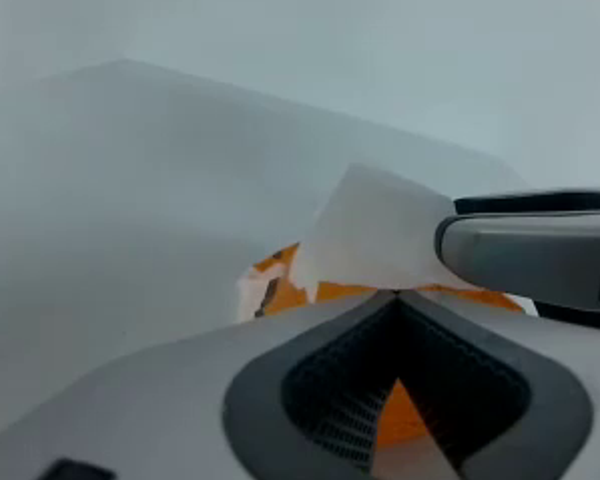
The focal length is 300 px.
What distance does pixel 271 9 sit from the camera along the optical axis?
22.43 inches

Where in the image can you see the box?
(277, 282)

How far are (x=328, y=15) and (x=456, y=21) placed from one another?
1.052 ft

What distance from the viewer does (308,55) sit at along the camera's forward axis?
0.629 meters

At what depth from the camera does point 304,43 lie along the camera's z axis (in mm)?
611

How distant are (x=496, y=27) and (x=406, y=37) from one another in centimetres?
25.2

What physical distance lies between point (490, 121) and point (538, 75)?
20.3 cm

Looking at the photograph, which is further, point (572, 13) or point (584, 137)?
point (584, 137)

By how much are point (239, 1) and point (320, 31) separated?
201 mm

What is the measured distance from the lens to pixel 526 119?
2.157 feet

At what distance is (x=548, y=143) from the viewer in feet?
2.278

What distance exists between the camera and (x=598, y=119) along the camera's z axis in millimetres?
617

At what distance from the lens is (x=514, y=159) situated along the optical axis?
741mm

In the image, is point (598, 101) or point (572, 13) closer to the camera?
point (572, 13)

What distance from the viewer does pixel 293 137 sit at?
518 millimetres

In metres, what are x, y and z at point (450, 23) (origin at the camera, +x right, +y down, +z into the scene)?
(0.339, -0.510, 0.531)

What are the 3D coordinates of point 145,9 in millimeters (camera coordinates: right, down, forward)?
(-411, -505, 590)
